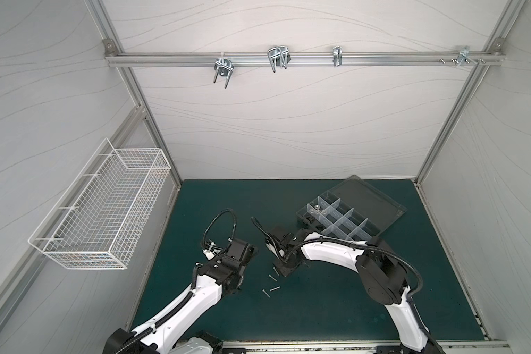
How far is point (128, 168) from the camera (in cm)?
82.8
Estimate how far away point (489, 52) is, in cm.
81.3
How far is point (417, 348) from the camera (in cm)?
63.3
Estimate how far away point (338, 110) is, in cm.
99.1
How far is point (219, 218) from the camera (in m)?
0.725
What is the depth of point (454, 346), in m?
0.787
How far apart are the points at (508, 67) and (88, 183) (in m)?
1.284
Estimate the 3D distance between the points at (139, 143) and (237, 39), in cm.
52.8
